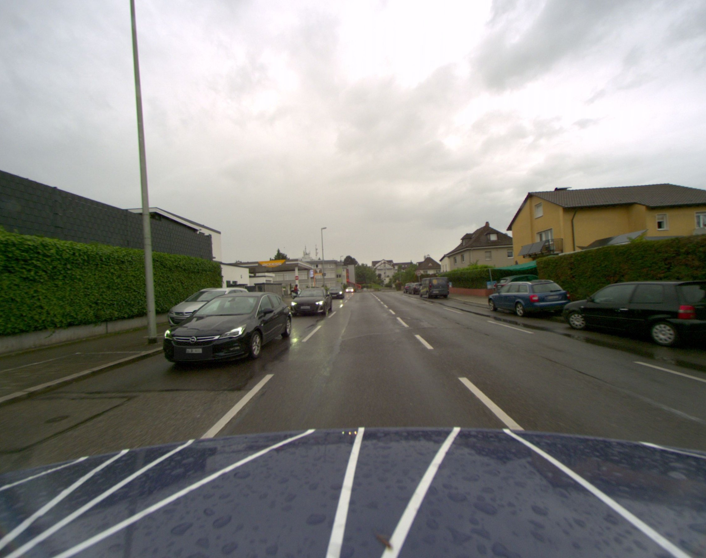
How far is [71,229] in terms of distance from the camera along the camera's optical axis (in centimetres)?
950

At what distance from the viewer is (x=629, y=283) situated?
10269 mm

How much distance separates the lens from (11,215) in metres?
7.90

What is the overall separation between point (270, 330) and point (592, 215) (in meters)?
27.4

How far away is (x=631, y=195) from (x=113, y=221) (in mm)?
35606

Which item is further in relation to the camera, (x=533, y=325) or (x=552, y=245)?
(x=552, y=245)

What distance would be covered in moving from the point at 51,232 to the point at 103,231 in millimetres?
1782

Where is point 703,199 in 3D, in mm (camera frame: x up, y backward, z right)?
(6127, -21123, 27183)

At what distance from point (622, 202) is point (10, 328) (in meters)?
33.8

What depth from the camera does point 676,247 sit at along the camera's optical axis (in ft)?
28.0

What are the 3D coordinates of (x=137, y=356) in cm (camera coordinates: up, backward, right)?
(-191, -702, -523)

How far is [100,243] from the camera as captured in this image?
10.4m

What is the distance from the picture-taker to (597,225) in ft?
74.1

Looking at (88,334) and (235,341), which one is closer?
(235,341)

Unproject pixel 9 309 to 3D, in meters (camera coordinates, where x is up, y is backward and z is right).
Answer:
(-0.75, -7.13, -8.31)

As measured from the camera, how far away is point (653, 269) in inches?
367

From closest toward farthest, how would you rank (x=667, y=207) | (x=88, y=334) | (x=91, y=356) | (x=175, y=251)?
(x=91, y=356) < (x=88, y=334) < (x=175, y=251) < (x=667, y=207)

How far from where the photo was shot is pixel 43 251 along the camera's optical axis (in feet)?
26.0

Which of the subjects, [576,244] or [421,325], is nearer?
[421,325]

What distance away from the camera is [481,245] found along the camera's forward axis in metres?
41.1

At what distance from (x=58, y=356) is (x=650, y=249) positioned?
59.0ft

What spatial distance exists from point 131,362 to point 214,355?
2.67 meters

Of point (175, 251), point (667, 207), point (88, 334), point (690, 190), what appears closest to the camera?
point (88, 334)
